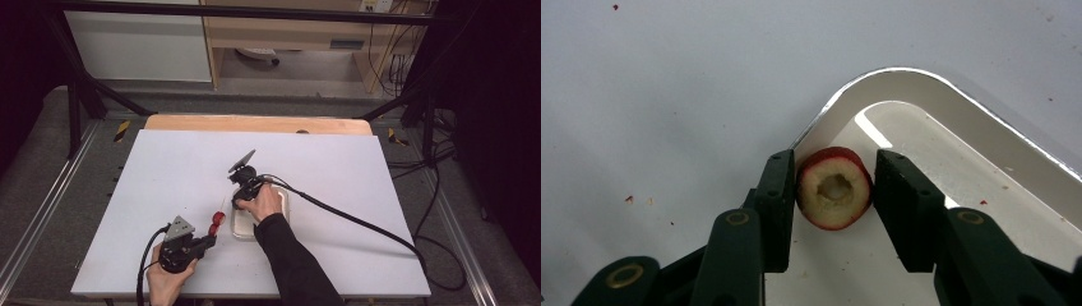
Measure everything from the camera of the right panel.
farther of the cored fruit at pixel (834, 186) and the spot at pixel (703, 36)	The spot at pixel (703, 36).
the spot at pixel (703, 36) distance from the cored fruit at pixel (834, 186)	0.104 m.
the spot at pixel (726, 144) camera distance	0.131 m.
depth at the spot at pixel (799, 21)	0.129 m.
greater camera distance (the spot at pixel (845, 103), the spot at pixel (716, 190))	The spot at pixel (716, 190).
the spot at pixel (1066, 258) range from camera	0.103 m.
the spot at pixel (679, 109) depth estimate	0.136 m.
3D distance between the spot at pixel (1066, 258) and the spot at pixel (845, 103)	0.101 m.
